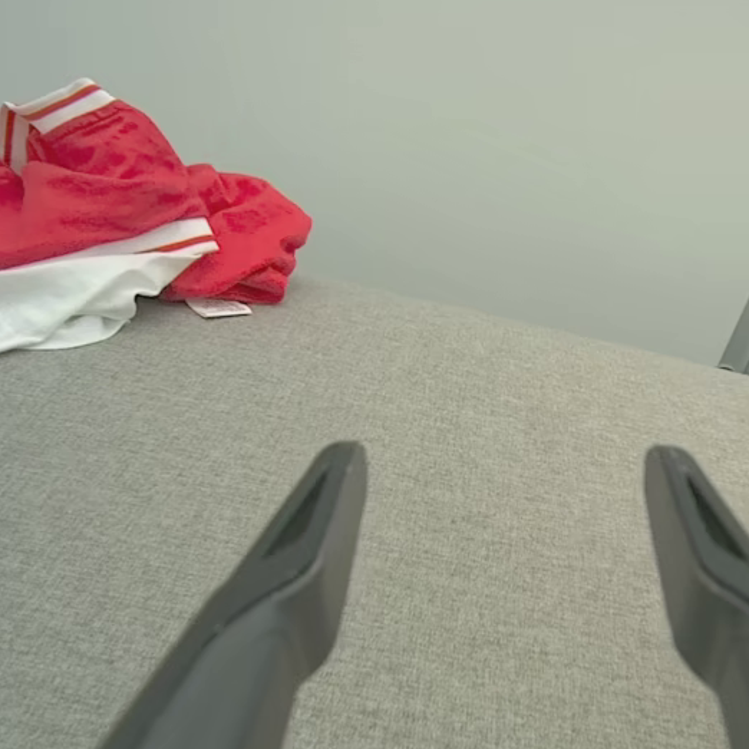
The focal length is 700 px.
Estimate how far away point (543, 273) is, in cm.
73.7
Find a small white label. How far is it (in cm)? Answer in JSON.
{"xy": [211, 306], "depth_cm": 37.6}
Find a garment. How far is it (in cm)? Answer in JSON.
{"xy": [58, 203], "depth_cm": 31.5}
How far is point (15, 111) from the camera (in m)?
0.34
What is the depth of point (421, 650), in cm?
22.6
